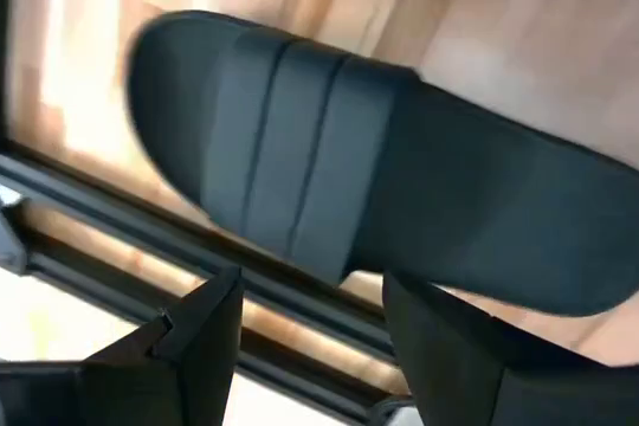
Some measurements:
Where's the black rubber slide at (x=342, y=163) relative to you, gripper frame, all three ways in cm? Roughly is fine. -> Right: 2cm, up: 2cm and forward: 5cm
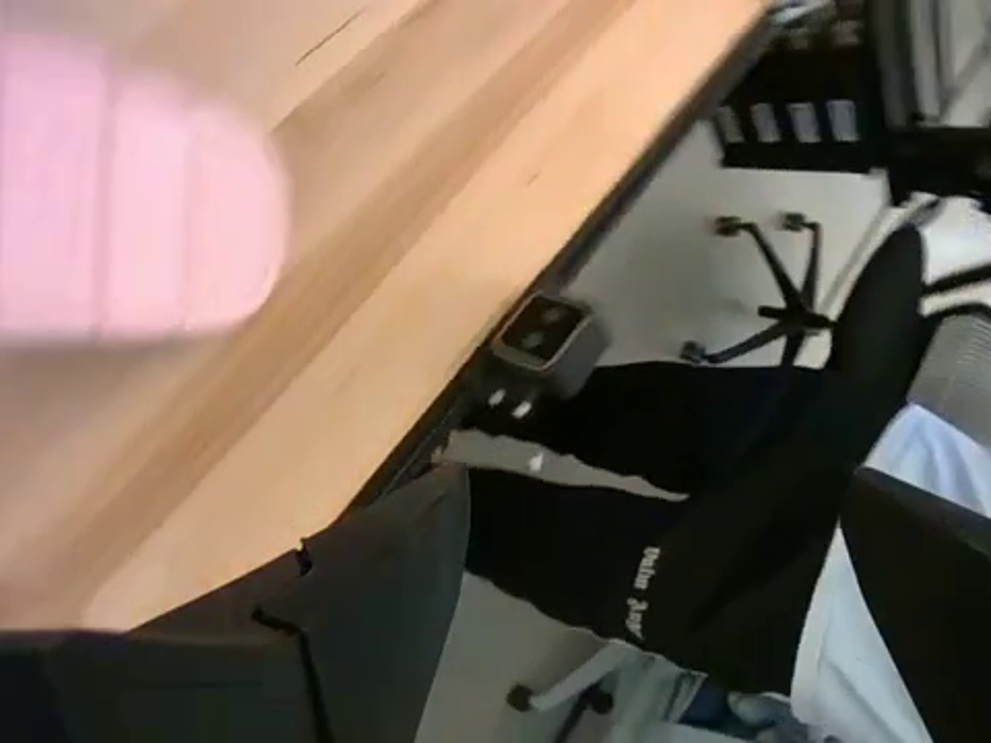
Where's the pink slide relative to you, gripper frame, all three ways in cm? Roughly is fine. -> Left: 15cm, up: 4cm and forward: 10cm
